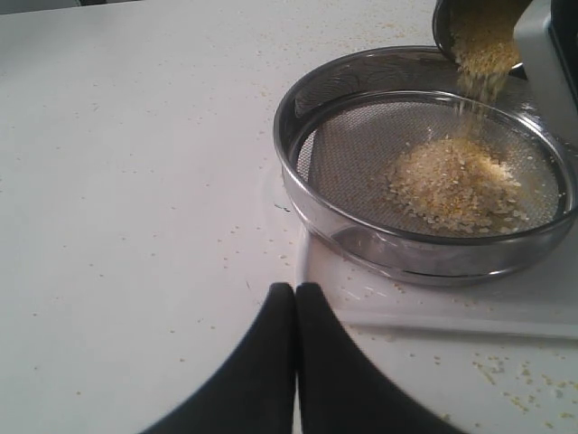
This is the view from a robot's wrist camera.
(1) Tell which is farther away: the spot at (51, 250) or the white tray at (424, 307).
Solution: Depth comparison of the spot at (51, 250) and the white tray at (424, 307): the farther is the spot at (51, 250).
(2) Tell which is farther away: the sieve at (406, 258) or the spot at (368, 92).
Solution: Depth comparison of the sieve at (406, 258) and the spot at (368, 92): the farther is the spot at (368, 92).
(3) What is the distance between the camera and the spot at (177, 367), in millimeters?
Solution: The depth of the spot at (177, 367) is 249 mm.
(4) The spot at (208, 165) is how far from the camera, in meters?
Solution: The spot at (208, 165) sits 0.378 m from the camera.
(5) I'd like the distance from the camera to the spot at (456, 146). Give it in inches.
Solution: Seen from the camera, the spot at (456, 146) lies at a depth of 12.5 in.
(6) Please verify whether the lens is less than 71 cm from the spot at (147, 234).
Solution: Yes.
